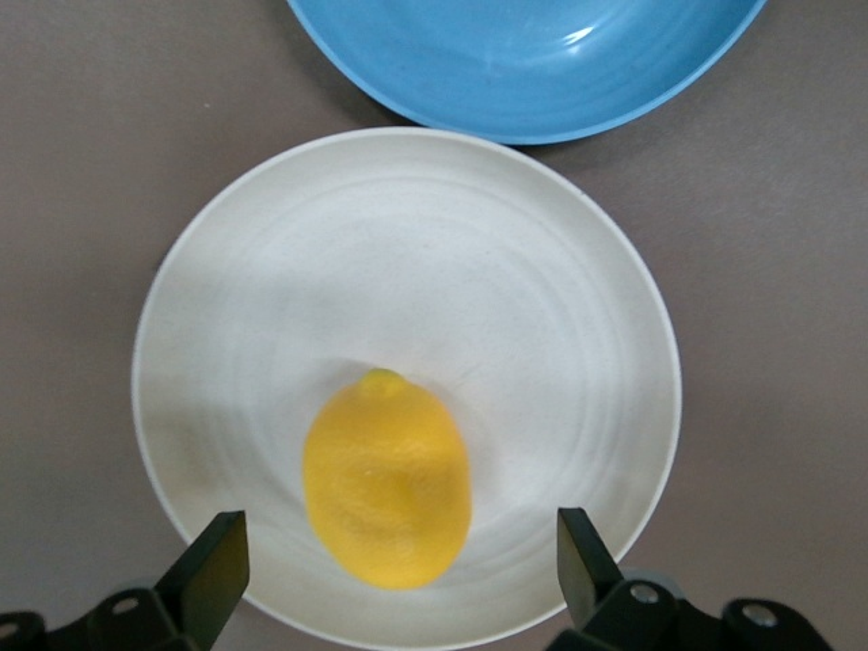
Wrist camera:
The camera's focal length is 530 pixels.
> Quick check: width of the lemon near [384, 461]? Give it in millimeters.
About 64 mm.
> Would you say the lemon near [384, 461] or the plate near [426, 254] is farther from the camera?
The plate is farther.
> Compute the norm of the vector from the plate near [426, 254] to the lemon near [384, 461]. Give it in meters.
About 0.089 m.
